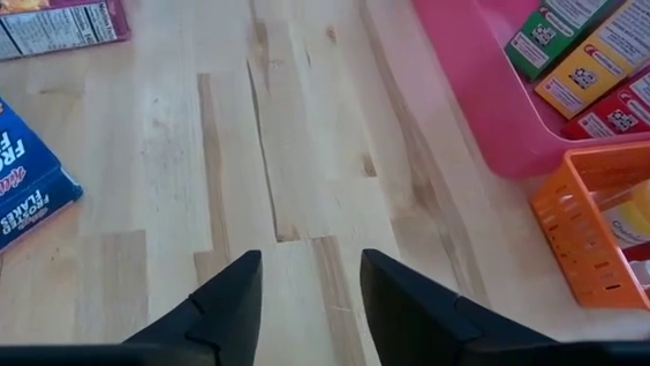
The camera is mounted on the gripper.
How far back from the lens is the small red-ended carton at (622, 114)?
29.2 cm
How far back from the lens is the purple Raisin Bran box at (2, 29)?
27.2 cm
Which way is the small red-ended carton at (622, 114) from the gripper, left or right?
Right
Is the purple Raisin Bran box at (2, 29) left or right of the gripper, and by how much?
Left: 21.6 cm
Teleop question: on the wrist feed, do I drive up or down to aim at the small red-ended carton at (622, 114)?
Up
how far up or down should you move the gripper, in its own frame, to line up on the purple Raisin Bran box at (2, 29)?
Up: 8.0 cm
